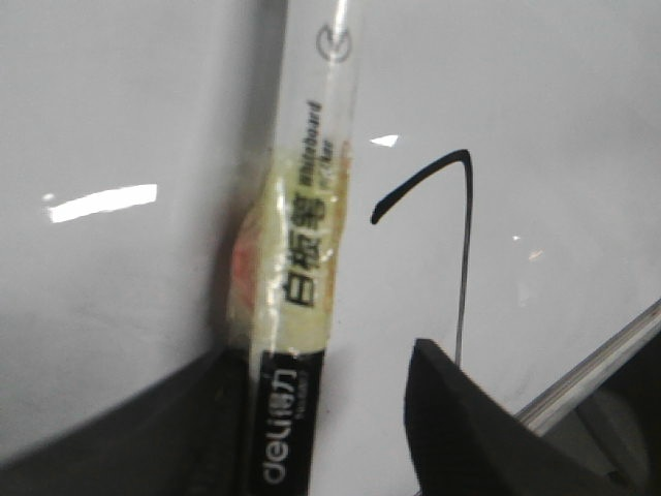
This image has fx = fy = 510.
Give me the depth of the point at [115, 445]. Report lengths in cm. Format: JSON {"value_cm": 7}
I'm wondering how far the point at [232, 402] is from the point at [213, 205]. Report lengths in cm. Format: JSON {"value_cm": 4}
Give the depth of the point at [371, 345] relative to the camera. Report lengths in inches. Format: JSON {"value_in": 6}
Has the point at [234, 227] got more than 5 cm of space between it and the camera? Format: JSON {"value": true}
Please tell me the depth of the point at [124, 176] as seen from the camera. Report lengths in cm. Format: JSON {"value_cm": 10}
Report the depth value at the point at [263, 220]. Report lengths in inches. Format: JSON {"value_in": 4}
